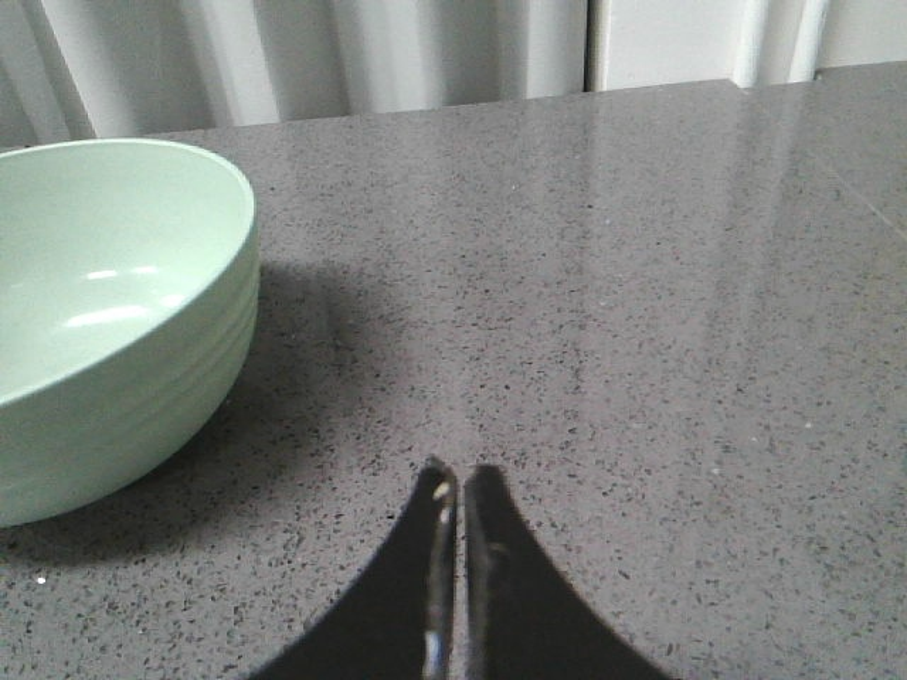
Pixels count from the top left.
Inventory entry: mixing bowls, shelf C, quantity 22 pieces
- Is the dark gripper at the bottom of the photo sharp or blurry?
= Blurry
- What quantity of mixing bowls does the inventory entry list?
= 22 pieces
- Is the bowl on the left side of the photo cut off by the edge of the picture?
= Yes, the left part of the bowl is out of view.
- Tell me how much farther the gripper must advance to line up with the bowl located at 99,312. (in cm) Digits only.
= 24.0
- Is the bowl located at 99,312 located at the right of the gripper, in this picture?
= no
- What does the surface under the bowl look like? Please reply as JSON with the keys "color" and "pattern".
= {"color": "grey", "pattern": "speckled"}
